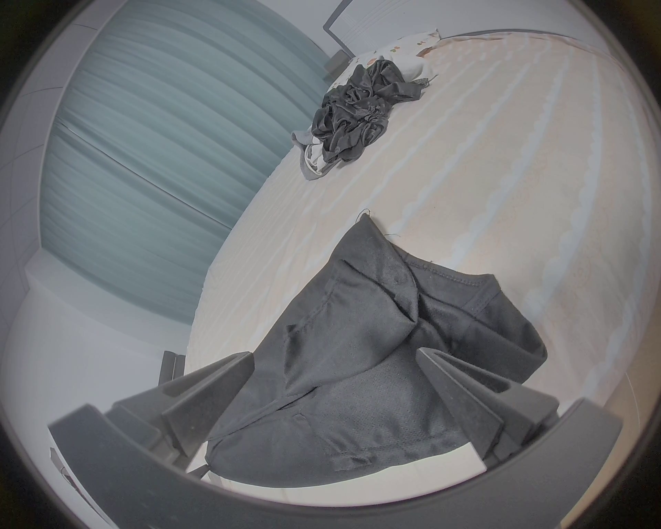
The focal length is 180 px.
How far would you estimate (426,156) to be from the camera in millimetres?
202

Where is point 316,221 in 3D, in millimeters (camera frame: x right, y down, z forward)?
(-24, -81, 328)

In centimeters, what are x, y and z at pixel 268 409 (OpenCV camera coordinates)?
(-7.9, 18.7, 18.6)

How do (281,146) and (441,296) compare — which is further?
(281,146)

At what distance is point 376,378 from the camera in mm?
127

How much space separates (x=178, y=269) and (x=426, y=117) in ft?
7.39

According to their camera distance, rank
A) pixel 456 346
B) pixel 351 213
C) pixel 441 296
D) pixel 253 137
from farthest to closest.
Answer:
pixel 253 137 > pixel 351 213 > pixel 441 296 > pixel 456 346

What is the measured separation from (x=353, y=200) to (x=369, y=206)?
0.04 meters

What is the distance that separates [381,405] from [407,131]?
1.255ft

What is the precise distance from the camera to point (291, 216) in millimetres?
438

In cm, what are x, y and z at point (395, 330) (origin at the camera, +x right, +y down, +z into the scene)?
(5.1, 5.1, 13.1)

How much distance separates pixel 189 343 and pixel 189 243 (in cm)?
106.1

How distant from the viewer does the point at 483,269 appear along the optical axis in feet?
0.37

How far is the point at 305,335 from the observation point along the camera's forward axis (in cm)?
20.1

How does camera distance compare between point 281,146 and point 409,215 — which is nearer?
point 409,215

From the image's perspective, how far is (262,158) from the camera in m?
1.28

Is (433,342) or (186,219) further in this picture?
(186,219)

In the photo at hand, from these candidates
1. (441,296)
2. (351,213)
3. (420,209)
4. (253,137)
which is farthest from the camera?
(253,137)

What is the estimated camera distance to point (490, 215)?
4.82 inches

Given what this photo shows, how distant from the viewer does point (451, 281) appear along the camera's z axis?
5.06 inches

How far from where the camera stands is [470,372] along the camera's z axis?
0.06m

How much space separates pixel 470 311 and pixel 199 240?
196.1 cm

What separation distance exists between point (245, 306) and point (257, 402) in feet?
0.80
